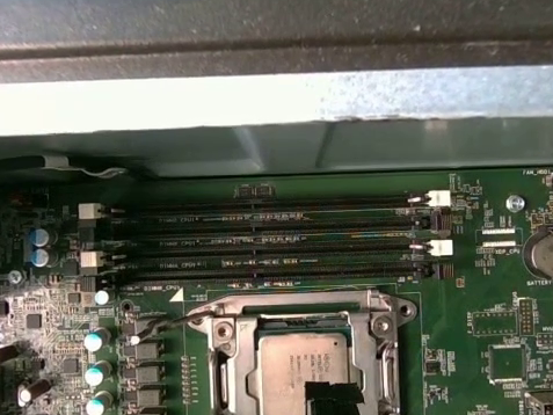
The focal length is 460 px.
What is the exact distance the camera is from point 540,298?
0.202 metres

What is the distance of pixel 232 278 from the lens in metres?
0.208

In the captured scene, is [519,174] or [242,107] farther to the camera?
[519,174]

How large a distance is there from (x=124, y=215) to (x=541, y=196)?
190 millimetres

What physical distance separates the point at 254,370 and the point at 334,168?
0.308 feet

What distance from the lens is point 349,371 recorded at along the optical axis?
0.198 m

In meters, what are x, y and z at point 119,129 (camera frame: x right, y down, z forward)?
(-0.021, -0.010, 0.062)

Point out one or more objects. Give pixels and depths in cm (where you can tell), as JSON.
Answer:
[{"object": "thin wire lever", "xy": [165, 322]}, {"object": "case wall", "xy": [297, 111], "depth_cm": 6.0}, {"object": "silvery cpu cover", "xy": [237, 383], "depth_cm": 20.0}]

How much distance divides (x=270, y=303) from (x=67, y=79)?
0.158 meters

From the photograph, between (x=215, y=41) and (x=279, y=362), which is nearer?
(x=215, y=41)

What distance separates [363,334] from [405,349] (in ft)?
0.076

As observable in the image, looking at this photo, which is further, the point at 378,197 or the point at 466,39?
the point at 378,197

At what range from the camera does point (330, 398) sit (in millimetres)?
132

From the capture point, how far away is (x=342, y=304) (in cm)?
20.4

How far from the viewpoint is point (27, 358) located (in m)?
0.212

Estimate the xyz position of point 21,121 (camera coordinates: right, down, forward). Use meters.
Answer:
(-0.034, -0.012, 0.062)

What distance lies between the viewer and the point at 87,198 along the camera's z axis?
212 millimetres

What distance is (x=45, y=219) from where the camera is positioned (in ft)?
0.700
